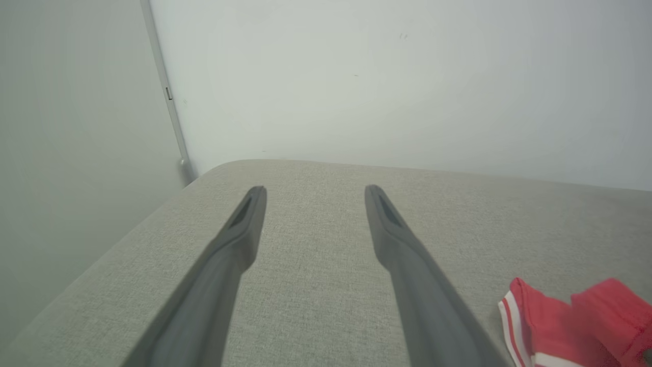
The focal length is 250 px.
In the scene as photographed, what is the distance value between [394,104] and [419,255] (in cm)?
63.0

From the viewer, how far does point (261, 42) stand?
25.20 inches

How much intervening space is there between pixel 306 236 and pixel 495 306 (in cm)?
20.9

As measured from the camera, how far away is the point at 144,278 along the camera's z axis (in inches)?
10.55

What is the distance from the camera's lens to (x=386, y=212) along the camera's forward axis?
0.297 feet

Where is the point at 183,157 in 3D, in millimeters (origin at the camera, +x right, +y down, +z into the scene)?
(-484, -53, 839)

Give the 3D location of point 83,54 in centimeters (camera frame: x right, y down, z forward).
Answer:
(-50.7, -24.8, 49.4)

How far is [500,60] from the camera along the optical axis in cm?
56.3

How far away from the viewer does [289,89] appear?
2.236 feet

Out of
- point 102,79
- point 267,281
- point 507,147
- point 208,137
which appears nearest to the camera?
point 267,281

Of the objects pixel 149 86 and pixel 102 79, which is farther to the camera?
pixel 149 86

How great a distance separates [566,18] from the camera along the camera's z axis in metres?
0.51

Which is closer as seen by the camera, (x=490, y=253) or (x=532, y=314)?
(x=532, y=314)

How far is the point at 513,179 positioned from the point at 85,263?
0.91 meters

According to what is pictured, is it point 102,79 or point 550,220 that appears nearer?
point 550,220

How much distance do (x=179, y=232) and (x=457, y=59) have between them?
2.170 ft

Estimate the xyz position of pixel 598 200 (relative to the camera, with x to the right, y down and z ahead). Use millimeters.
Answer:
(451, 46, 393)

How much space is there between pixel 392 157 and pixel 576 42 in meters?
0.47

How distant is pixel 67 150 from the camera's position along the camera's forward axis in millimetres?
485

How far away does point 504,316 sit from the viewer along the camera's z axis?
203 mm

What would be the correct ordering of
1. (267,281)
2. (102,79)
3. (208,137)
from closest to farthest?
(267,281)
(102,79)
(208,137)

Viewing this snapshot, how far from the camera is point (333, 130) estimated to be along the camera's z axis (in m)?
0.71

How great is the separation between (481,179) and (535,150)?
12.68 inches
